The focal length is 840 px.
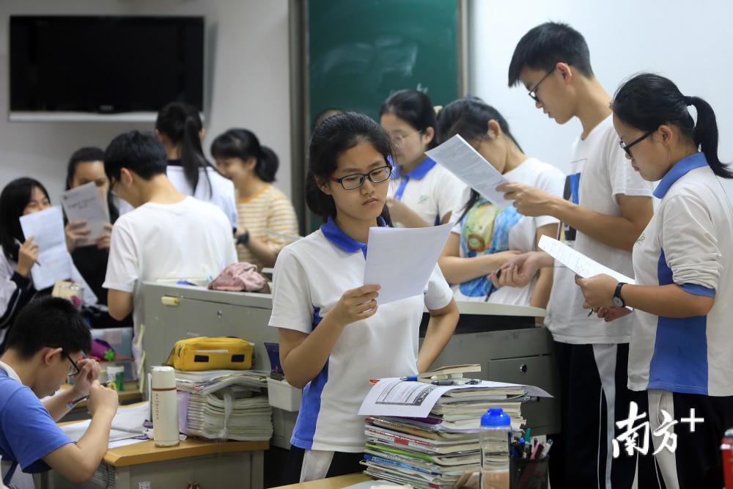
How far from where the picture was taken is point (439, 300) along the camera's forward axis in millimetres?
2125

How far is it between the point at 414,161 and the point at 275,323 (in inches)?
64.2

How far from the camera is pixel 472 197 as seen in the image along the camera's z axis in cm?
293

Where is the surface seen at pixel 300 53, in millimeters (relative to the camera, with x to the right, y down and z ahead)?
(-453, -1321, 5805)

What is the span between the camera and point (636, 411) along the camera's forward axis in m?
2.15

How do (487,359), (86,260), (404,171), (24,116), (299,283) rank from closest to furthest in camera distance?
(299,283)
(487,359)
(404,171)
(86,260)
(24,116)

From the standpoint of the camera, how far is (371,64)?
511cm

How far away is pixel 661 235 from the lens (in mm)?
2035

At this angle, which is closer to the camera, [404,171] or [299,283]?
[299,283]

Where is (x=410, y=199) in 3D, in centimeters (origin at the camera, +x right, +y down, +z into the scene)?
(17, -18, 331)

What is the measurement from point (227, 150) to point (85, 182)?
0.79 metres

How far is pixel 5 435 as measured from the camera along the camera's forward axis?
2.24 meters

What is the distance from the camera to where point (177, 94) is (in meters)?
6.16

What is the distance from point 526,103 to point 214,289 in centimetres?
189

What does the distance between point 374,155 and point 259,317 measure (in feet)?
3.16

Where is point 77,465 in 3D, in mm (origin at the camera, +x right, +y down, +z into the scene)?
(-771, 588, 2242)

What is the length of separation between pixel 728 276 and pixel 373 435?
92 cm

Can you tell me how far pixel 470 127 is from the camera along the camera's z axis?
9.53 feet

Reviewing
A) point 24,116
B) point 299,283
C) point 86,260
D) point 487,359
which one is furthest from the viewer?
point 24,116

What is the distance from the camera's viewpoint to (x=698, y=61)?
308cm

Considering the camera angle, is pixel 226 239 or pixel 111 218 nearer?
pixel 226 239

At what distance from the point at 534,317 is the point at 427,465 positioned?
41.0 inches
